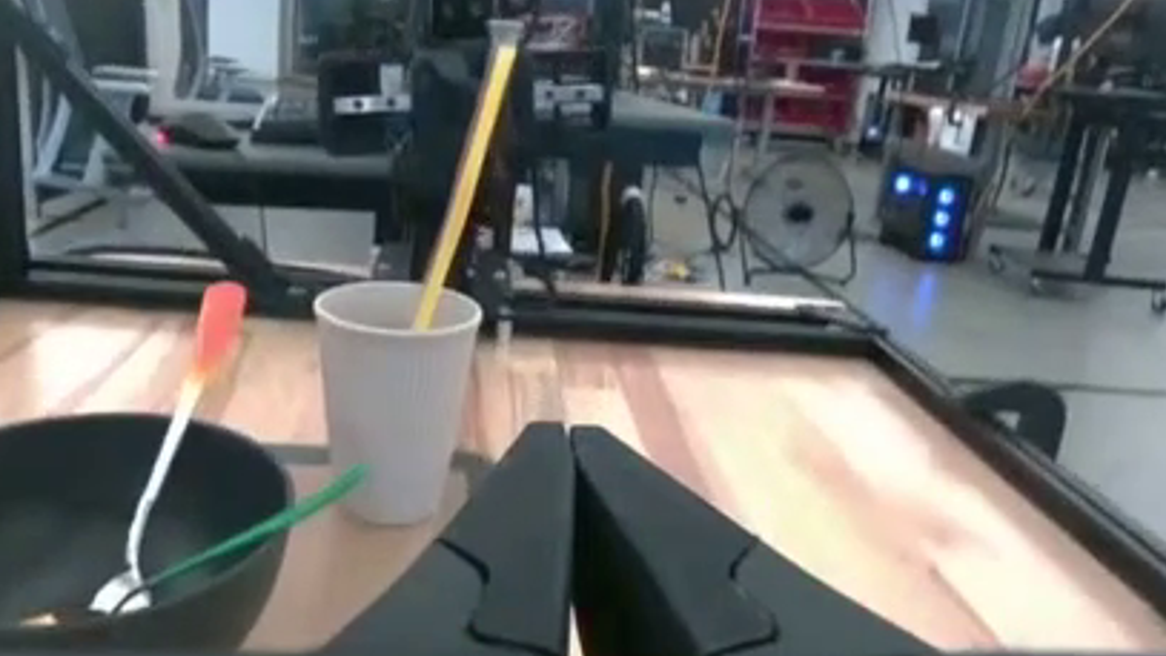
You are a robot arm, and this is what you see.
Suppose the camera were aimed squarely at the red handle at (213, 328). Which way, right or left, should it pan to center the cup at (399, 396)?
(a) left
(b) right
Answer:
(b) right
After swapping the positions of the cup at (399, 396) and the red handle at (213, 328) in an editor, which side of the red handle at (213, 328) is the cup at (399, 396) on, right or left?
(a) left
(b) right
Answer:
(a) left
